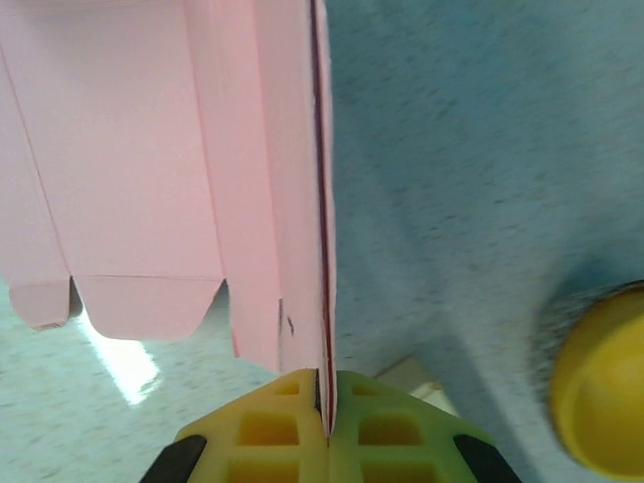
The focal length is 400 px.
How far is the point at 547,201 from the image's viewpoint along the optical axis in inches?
10.48

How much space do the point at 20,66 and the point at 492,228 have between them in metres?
0.288

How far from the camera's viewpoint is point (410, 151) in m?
0.252

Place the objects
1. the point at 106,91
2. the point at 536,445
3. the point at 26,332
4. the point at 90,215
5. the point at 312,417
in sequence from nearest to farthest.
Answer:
1. the point at 312,417
2. the point at 106,91
3. the point at 90,215
4. the point at 26,332
5. the point at 536,445

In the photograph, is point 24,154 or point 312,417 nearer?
point 312,417

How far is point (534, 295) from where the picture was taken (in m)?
0.275

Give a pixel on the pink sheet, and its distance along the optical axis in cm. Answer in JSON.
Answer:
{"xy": [152, 171], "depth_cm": 21.1}

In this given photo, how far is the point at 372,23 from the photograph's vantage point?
0.783 feet

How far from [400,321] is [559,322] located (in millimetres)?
94

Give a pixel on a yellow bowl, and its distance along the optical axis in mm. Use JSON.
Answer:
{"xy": [599, 393], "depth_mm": 235}

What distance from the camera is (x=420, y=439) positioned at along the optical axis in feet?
0.213

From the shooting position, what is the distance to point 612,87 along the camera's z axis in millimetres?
259

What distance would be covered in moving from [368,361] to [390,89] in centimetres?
18.0

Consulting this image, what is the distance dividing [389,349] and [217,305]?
0.120 meters

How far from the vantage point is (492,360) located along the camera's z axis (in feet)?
0.916

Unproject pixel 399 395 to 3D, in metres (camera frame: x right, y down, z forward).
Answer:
(0.015, 0.029, 0.076)

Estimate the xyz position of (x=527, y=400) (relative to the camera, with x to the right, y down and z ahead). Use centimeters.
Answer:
(15.0, 11.4, 28.7)

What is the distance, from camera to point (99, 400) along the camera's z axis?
25.5 cm

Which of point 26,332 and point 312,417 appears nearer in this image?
point 312,417
